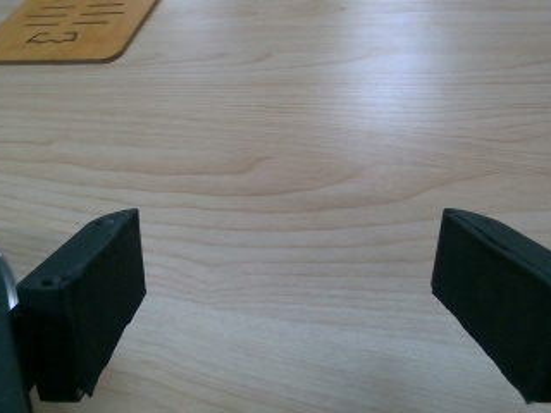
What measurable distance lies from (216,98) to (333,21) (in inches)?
4.41

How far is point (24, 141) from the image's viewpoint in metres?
0.228

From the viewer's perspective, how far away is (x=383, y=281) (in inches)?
6.10

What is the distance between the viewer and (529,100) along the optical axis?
208mm

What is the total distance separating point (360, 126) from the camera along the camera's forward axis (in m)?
0.208

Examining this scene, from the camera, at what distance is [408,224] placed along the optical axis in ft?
0.555

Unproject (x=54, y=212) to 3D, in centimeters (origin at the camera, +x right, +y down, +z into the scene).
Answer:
(-11.7, 0.3, 19.2)

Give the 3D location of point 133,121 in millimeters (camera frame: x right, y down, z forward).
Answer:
(-89, -53, 229)

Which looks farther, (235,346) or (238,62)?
(238,62)

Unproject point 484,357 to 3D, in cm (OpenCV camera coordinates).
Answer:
(7.4, 5.3, 13.5)

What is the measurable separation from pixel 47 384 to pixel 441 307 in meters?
0.133

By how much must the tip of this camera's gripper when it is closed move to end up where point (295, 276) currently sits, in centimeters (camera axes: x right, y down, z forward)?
(0.5, 2.3, 4.7)

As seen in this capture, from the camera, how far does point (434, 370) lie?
0.134m

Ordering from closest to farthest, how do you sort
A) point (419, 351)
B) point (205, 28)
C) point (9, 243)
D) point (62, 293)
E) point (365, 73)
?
1. point (62, 293)
2. point (419, 351)
3. point (9, 243)
4. point (365, 73)
5. point (205, 28)

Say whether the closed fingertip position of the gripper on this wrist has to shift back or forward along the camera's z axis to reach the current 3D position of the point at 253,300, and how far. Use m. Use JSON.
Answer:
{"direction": "forward", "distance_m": 0.042}

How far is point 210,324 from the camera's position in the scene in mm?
150

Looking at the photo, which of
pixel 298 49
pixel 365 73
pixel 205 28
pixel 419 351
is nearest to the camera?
pixel 419 351

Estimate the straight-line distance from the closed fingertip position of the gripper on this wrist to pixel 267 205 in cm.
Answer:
7.0

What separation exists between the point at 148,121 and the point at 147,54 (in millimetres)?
78

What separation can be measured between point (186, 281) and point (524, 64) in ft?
0.748

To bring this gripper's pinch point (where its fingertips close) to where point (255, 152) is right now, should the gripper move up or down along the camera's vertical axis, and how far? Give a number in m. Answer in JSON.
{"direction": "up", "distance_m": 0.036}

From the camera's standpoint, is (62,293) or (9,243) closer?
(62,293)

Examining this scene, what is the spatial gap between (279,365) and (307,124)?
13.0 cm

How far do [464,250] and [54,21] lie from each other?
368mm

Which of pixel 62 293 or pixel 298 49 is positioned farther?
pixel 298 49

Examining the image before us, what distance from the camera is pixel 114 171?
205 mm

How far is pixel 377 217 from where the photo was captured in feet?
0.567
